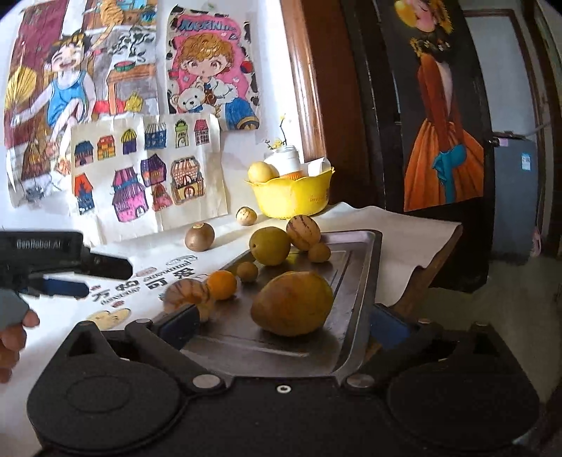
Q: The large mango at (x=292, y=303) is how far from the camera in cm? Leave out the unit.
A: 18.2
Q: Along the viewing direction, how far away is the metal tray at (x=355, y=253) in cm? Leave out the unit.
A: 35.7
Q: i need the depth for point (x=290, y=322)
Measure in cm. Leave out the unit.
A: 18.6
